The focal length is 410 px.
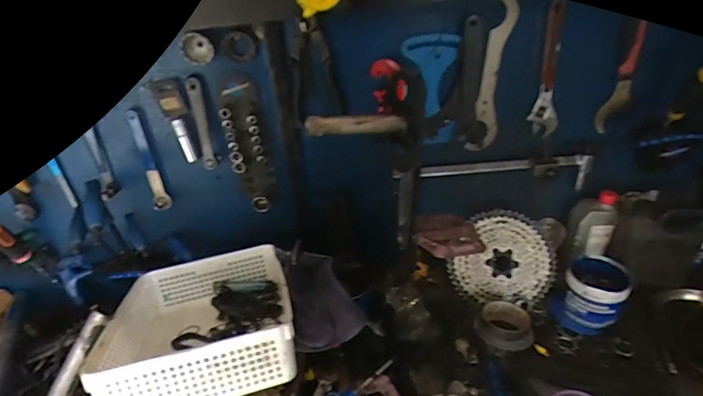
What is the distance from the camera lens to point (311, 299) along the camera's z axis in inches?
26.57

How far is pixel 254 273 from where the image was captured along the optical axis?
0.81 meters

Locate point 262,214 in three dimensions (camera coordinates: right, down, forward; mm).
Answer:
(-176, 32, 824)

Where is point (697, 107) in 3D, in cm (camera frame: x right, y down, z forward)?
(61.8, -16.1, 73.9)

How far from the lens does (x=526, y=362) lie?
697 millimetres

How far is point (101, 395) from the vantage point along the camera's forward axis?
47.0cm

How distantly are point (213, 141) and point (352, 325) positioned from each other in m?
0.42

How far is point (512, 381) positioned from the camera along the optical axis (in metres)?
0.68

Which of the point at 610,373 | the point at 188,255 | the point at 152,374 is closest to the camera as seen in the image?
the point at 152,374

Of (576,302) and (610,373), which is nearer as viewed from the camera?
(610,373)

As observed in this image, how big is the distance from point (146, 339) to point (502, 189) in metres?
0.70

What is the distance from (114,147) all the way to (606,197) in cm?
96.1

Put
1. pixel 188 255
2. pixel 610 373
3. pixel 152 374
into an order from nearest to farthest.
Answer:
pixel 152 374
pixel 610 373
pixel 188 255

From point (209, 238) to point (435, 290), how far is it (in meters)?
0.47

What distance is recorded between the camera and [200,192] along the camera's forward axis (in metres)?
0.80

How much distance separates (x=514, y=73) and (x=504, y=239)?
318mm

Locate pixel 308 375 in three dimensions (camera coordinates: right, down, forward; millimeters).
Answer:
(-76, 310, 726)

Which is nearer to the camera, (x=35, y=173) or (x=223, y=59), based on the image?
(x=223, y=59)

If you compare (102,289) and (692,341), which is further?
(102,289)

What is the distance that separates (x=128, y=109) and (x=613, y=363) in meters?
0.93

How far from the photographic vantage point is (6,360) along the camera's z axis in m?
0.69

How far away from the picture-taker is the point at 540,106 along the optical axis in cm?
79.7

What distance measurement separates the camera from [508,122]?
83.0cm
